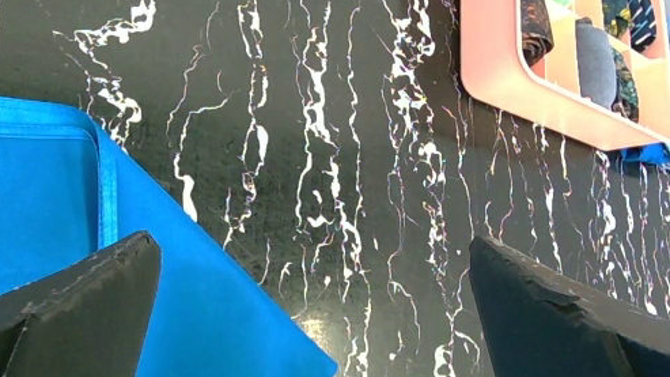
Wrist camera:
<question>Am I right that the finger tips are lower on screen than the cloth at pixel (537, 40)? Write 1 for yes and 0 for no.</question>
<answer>1.</answer>
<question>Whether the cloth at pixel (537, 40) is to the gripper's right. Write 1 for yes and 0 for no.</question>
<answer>1</answer>
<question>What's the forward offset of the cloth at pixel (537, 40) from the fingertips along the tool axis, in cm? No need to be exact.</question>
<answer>36 centimeters.</answer>
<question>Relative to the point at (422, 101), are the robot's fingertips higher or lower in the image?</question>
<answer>Lower.</answer>
